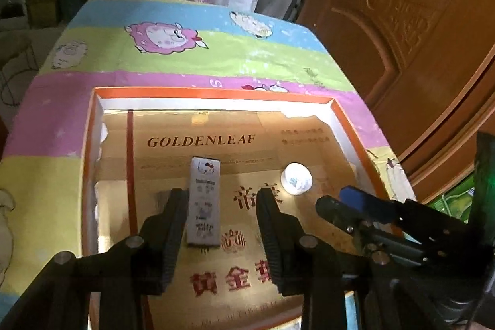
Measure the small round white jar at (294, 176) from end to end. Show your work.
True size ≈ 3.2 cm
Edges: (287, 165), (305, 192)
Size in the image = √((305 − 287)² + (192 − 165)²) = 32 px
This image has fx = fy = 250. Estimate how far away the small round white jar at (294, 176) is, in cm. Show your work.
Depth = focal length × true size ÷ size in the image = 250 × 3.2 ÷ 32 = 25.0 cm
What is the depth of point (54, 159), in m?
0.19
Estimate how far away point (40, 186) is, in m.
0.17
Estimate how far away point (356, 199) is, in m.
0.19
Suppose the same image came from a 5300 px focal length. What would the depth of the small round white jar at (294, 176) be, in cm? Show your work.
Depth = focal length × true size ÷ size in the image = 5300 × 3.2 ÷ 32 = 530.0 cm
